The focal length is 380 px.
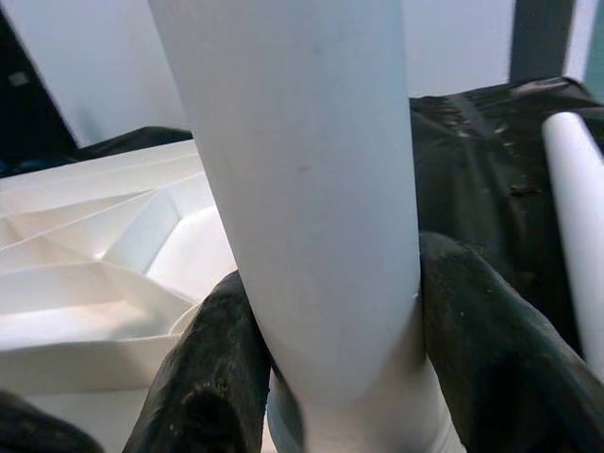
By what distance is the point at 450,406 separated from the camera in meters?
0.066

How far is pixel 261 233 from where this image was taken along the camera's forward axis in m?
0.060

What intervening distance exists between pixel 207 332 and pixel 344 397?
0.029 m

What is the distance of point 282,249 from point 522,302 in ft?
0.129

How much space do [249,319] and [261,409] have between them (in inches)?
0.64

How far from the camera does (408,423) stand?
76 millimetres

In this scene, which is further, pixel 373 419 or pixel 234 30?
pixel 373 419

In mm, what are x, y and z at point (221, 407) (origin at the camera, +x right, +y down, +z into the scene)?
(-12, 28, 58)

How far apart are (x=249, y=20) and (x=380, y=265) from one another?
0.041m

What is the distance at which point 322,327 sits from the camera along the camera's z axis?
0.214ft

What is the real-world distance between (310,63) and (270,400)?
0.066 meters

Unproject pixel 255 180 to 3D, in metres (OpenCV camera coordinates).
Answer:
(-0.007, -0.006, 0.057)

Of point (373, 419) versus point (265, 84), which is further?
point (373, 419)

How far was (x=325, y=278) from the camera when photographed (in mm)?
61

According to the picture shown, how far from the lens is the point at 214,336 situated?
0.064 m

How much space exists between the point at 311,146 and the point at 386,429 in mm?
58

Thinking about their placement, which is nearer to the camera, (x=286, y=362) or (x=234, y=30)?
(x=234, y=30)

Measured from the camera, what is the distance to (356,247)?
0.196 feet

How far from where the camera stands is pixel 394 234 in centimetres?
6.3

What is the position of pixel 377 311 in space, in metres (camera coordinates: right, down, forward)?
(0.013, 0.016, 0.065)

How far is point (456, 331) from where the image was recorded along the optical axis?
0.203ft
